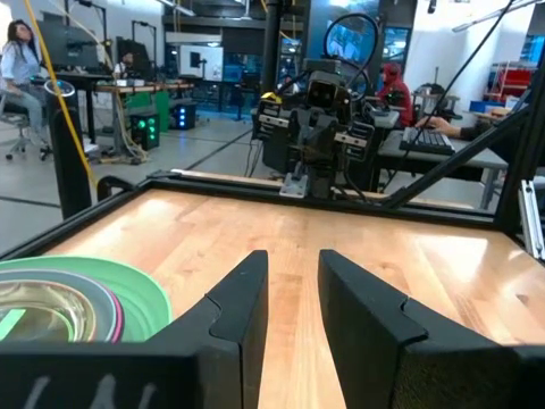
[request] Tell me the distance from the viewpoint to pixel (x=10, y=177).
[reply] 338.2 cm.
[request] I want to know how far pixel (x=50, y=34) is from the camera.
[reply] 389.9 cm.
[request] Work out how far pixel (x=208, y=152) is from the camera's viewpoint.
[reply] 510.5 cm.
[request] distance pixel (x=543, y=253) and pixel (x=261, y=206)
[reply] 49.9 cm.
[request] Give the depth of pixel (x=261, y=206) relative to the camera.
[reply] 74.0 cm.
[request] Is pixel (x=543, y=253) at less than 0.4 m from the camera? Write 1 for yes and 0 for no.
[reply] 0
